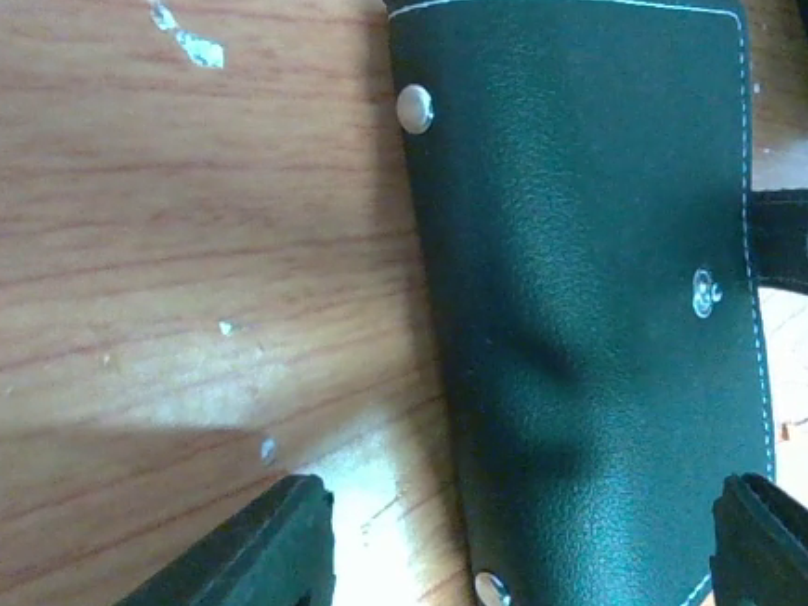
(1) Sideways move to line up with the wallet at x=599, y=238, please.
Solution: Right 12mm
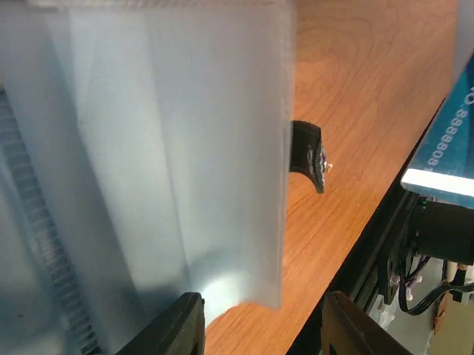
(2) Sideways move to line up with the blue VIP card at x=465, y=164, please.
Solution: Right 52mm
